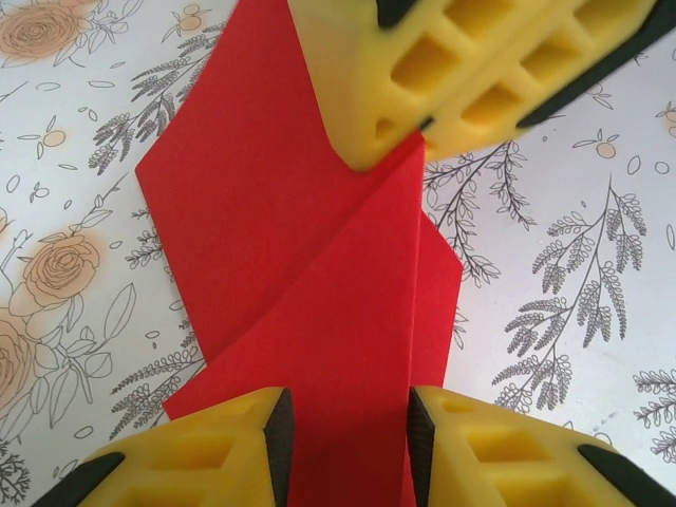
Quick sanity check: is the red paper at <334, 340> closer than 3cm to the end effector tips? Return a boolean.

true

